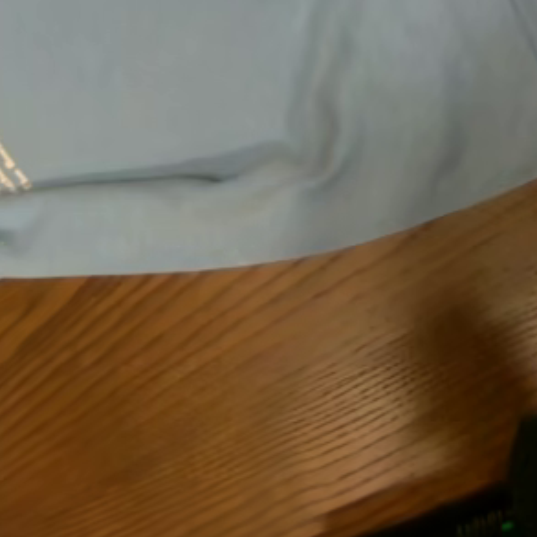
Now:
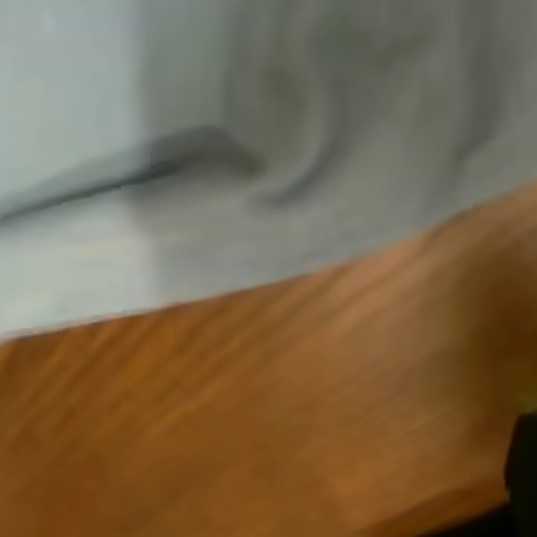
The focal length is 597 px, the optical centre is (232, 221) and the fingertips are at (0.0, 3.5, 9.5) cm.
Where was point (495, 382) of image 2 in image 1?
[444, 373]
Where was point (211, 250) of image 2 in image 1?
[259, 225]
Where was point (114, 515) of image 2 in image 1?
[115, 462]
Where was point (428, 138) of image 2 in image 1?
[415, 163]
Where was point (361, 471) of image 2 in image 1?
[326, 448]
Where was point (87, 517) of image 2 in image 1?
[91, 460]
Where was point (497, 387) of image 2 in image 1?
[445, 379]
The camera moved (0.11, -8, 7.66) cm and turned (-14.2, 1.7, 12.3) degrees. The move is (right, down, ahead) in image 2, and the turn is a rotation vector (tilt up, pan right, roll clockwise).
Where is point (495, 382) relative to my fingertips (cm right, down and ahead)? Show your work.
In image 1: (444, 373)
Lens distortion: small
Corrected for the turn = (444, 373) rotated by (14.2, -1.7, -12.3) degrees = (431, 177)
Disparity in y = 177 - 382 = -205 px
Pixels from centre = 177 - 221 = -44 px
Depth = (focal length * move down - pixels from centre * move ahead) / disparity = (597 * (-8) - (-44) * 7.66) / (-205) = (-4776 - (-337.04)) / (-205) = -4438.96 / (-205) = 21.7 cm
Right of the camera = (x - centre x) * depth / focal length = (495 - 232) * 21.7 / 597 = 9.6 cm
Down from the camera = (y - centre y) * depth / focal length = (382 - 221) * 21.7 / 597 = 5.9 cm
Offset = (right, down, depth) - fingertips = (9.6, 5.9, 21.7) - (0.0, 3.5, 9.5) = (9.6, 2.4, 12.2) cm
Between the fingers? no
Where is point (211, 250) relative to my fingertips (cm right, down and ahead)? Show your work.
In image 1: (259, 225)
Lens distortion: small
Corrected for the turn = (259, 225) rotated by (14.2, -1.7, -12.3) degrees = (226, 71)
Disparity in y = 71 - 250 = -179 px
Pixels from centre = 71 - 221 = -150 px
Depth = (focal length * move down - pixels from centre * move ahead) / disparity = (597 * (-8) - (-150) * 7.66) / (-179) = (-4776 - (-1149)) / (-179) = -3627 / (-179) = 20.3 cm
Right of the camera = (x - centre x) * depth / focal length = (211 - 232) * 20.3 / 597 = -0.7 cm
Down from the camera = (y - centre y) * depth / focal length = (250 - 221) * 20.3 / 597 = 1.0 cm
Offset = (right, down, depth) - fingertips = (-0.7, 1.0, 20.3) - (0.0, 3.5, 9.5) = (-0.7, -2.5, 10.8) cm
Between the fingers? no
